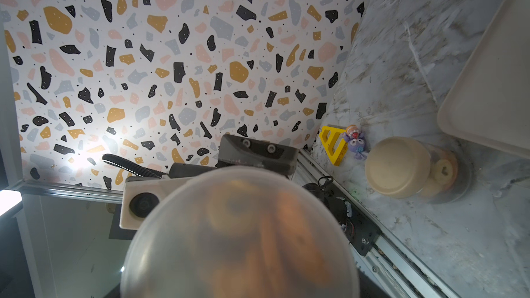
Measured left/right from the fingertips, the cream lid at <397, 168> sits 21 cm right.
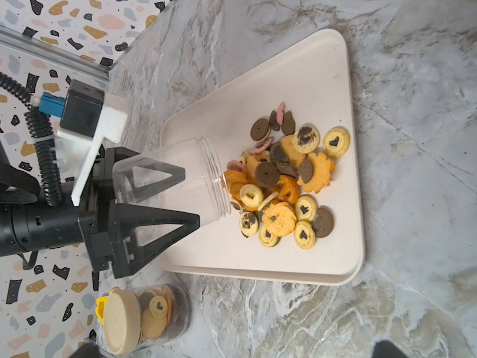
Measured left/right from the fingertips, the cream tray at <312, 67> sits 9 cm right.
